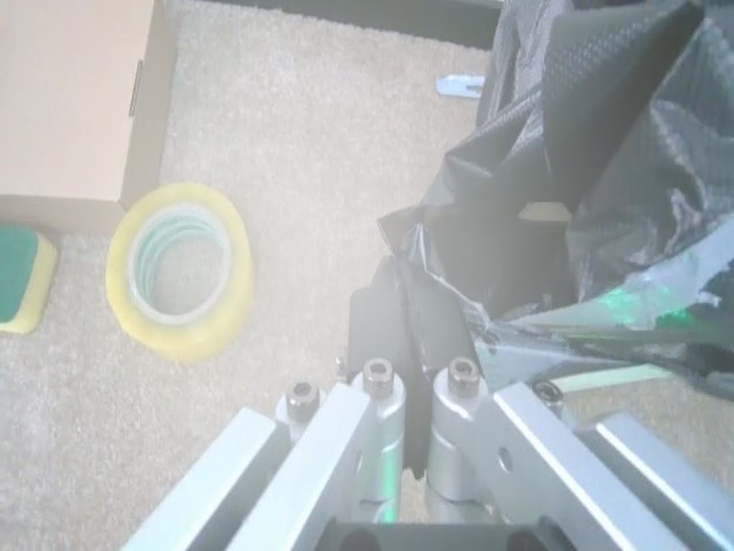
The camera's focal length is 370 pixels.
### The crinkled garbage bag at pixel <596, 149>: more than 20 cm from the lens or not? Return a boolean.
false

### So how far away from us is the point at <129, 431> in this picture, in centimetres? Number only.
31.8

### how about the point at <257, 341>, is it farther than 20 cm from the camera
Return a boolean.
true

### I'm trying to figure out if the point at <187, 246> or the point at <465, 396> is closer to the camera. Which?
point at <465, 396>

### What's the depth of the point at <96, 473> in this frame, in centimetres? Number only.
30.6

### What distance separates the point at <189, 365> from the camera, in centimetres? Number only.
34.0

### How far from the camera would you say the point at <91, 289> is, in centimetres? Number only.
34.3

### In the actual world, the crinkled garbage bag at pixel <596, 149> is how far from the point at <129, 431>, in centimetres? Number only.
36.7

